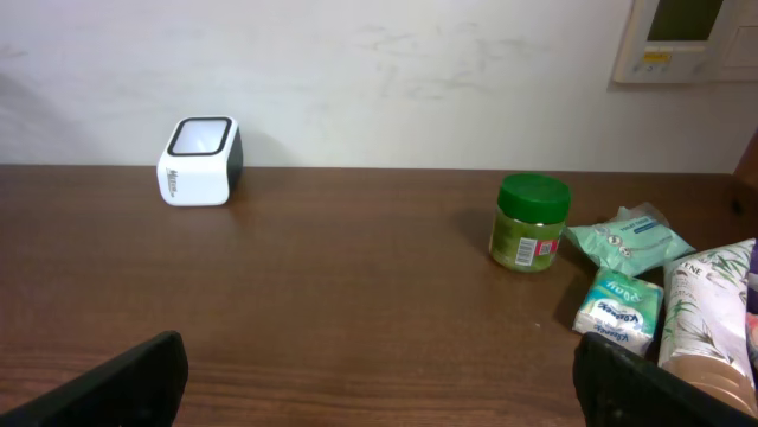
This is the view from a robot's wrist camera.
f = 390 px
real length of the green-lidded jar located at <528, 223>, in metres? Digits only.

0.099

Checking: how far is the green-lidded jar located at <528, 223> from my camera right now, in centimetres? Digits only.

36.1

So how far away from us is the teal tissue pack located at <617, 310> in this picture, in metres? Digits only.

0.307

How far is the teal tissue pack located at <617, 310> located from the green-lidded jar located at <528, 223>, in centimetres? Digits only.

10.1

